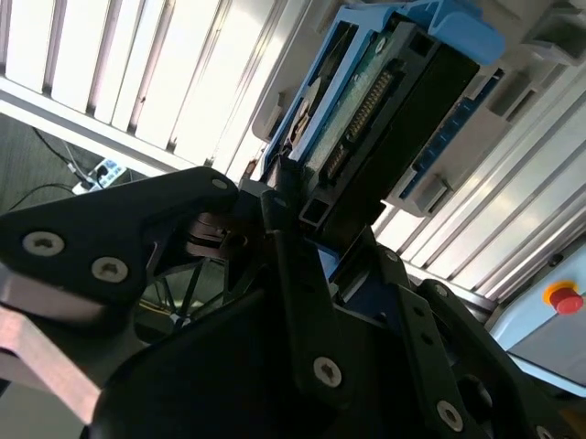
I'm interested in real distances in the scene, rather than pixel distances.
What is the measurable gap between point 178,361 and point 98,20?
34.0cm

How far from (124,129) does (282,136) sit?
0.697 ft

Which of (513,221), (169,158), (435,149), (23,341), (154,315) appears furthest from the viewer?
(154,315)

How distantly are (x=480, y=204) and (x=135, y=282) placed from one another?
0.401m

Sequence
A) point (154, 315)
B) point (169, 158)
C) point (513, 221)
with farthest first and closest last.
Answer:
point (154, 315) → point (513, 221) → point (169, 158)

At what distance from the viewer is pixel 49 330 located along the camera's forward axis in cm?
6.2

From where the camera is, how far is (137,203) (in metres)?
0.087

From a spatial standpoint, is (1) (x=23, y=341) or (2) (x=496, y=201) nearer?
(1) (x=23, y=341)

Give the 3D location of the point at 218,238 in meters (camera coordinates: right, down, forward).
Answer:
(-0.022, 0.006, 0.108)

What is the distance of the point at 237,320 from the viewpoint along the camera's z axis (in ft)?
0.246

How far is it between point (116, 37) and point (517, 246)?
1.542 ft

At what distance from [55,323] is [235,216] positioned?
58 mm

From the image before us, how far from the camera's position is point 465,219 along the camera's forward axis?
1.323ft

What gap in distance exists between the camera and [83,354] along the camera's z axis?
0.200 ft

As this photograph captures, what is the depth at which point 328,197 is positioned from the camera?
0.392 ft

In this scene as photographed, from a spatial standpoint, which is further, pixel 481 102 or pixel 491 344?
pixel 481 102

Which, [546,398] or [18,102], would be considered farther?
[18,102]

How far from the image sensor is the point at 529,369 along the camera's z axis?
481 mm

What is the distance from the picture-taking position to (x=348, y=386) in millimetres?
64

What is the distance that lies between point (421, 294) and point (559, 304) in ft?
1.253

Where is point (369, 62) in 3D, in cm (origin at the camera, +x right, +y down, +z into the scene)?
(2.7, -5.4, 12.5)

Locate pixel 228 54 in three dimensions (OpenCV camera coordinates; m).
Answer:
(-0.055, -0.143, 0.316)

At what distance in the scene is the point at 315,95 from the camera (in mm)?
181
